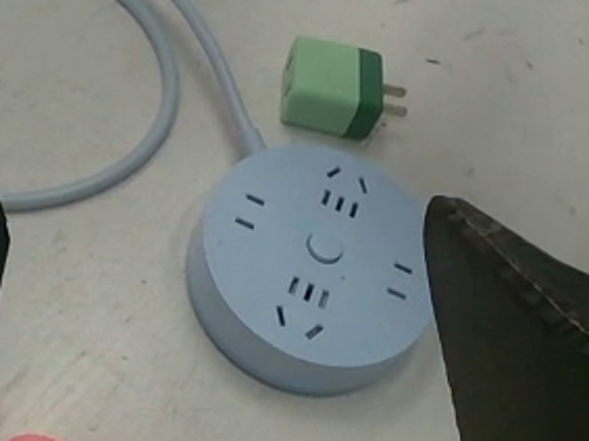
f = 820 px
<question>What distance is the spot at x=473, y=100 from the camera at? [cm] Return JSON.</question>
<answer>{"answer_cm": 44.6}</answer>
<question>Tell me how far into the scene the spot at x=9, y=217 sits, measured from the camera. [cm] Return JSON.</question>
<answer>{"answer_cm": 32.8}</answer>
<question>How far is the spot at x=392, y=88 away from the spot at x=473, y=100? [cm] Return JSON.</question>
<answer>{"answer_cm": 6.1}</answer>
